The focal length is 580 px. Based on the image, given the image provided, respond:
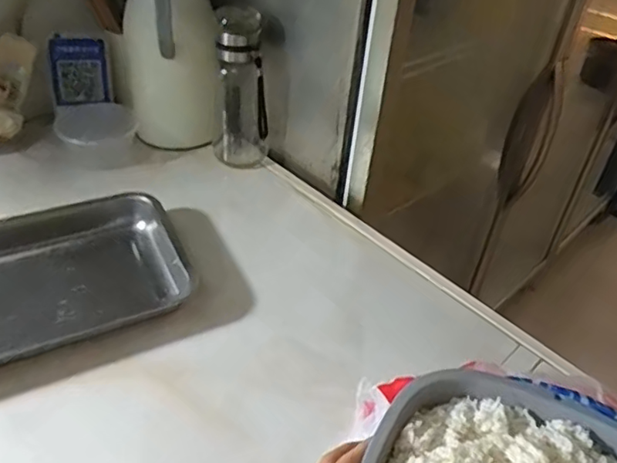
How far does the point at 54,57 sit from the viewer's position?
34.53 inches

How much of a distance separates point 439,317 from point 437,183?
0.622m

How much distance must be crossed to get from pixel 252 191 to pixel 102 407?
1.373 ft

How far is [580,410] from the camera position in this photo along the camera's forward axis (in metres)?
0.483

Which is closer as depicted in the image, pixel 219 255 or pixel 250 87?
pixel 219 255

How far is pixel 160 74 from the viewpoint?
2.814ft

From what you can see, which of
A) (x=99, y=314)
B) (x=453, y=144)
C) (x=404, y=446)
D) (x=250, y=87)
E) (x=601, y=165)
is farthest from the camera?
(x=601, y=165)

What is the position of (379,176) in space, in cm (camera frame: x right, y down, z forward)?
(15.1, -11.7, 121.1)

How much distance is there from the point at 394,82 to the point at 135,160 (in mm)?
417

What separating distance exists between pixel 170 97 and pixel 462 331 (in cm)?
53.1

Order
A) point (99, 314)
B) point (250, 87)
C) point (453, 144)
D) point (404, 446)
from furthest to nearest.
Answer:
point (453, 144), point (250, 87), point (99, 314), point (404, 446)

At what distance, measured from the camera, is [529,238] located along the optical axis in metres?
1.722

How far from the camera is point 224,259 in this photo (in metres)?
0.734

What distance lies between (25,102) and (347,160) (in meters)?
0.496

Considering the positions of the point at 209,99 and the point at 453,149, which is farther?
the point at 453,149

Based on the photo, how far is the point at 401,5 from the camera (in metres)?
0.669

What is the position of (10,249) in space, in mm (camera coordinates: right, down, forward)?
(-351, 21, 702)

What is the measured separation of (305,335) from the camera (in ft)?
2.166

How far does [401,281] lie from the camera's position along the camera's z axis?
754 mm

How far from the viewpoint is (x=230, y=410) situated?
0.583 m

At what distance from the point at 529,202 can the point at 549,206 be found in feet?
0.252

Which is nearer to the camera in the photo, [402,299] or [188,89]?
[402,299]

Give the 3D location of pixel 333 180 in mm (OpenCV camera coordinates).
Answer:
(38, -77, 861)
